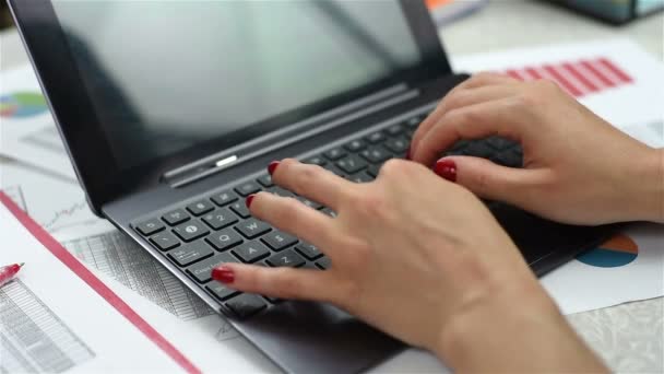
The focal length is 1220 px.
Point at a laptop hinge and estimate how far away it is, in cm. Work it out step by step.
Pixel: (308, 124)
Opposite edges: (162, 180), (415, 89)
Size in pixels = √((415 - 162)² + (180 - 89)²) = 269 px
Actual size ≈ 17.2 cm
Distance = focal length · actual size / size in pixels = 1220 · 17.2 / 269 = 78.0 cm
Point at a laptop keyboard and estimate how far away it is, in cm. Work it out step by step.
Pixel: (263, 243)
Opposite edges: (168, 259), (509, 141)
Size in pixels = √((509 - 168)² + (259 - 141)²) = 361 px
Actual size ≈ 20.0 cm
Distance = focal length · actual size / size in pixels = 1220 · 20.0 / 361 = 67.6 cm
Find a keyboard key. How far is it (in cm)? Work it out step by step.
Pixel: (208, 267)
Opposite edges: (191, 276), (232, 256)
Size in pixels = √((232 - 191)² + (276 - 256)²) = 46 px
Actual size ≈ 2.4 cm
Distance = focal length · actual size / size in pixels = 1220 · 2.4 / 46 = 63.7 cm
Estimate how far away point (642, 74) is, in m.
0.904
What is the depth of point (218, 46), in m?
0.763
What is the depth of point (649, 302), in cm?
65.3
